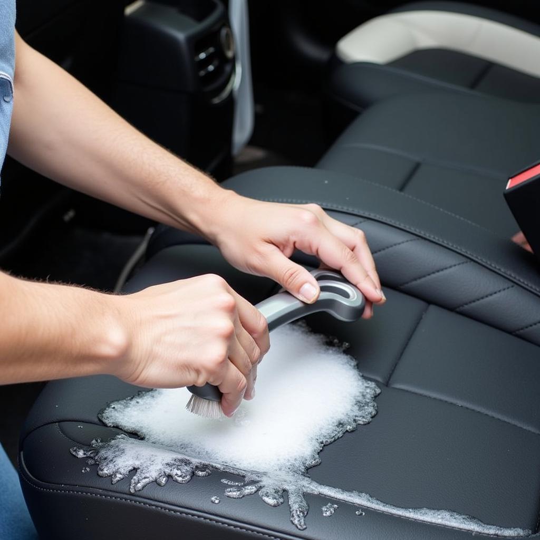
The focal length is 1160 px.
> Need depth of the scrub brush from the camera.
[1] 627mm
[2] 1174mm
[2]
